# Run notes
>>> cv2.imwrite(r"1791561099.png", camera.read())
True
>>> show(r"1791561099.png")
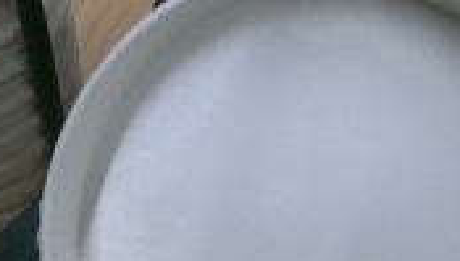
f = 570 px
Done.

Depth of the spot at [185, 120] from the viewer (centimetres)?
7.3
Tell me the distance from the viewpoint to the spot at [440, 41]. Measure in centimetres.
6.9
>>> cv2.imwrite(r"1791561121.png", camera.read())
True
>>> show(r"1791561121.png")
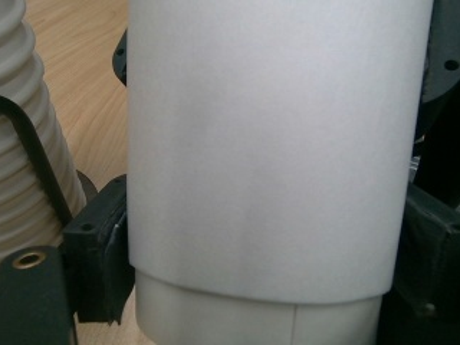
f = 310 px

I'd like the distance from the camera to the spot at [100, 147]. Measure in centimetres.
26.5
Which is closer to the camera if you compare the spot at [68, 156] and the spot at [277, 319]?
spot at [277, 319]
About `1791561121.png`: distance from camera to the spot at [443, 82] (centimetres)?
8.3
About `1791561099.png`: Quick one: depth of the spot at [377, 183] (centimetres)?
6.9
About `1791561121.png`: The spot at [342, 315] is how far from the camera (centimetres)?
6.4
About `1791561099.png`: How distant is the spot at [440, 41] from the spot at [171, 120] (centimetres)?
3.4
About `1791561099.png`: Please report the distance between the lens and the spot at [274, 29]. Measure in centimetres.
7.1
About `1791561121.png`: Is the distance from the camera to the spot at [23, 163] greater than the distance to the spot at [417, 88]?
Yes.
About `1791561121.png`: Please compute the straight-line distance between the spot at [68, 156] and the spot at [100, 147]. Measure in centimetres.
9.6
